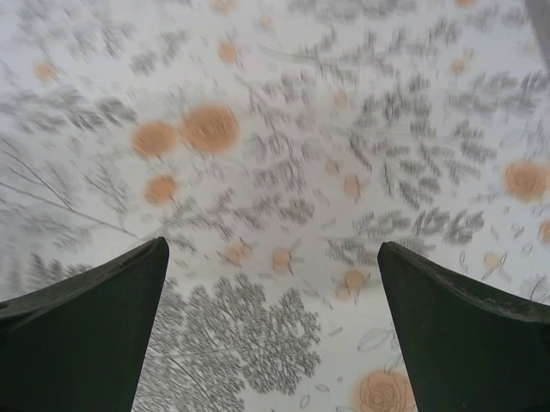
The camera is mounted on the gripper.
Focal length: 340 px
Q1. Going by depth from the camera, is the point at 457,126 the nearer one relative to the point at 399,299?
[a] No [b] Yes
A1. [a]

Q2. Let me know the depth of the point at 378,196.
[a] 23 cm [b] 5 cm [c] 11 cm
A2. [a]

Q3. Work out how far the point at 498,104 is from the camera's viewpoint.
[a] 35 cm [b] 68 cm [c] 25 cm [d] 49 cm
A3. [c]

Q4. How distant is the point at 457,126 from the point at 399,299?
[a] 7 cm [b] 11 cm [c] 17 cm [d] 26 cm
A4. [c]

